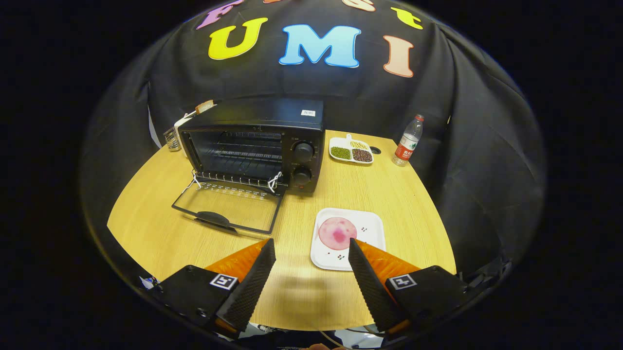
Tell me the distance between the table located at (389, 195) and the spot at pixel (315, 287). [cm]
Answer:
About 33.1cm.
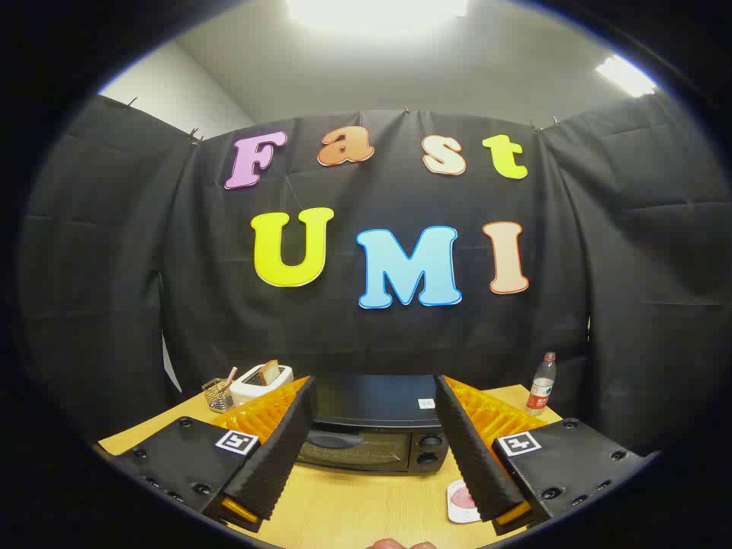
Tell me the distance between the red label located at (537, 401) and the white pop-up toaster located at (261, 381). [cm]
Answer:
About 72.1cm.
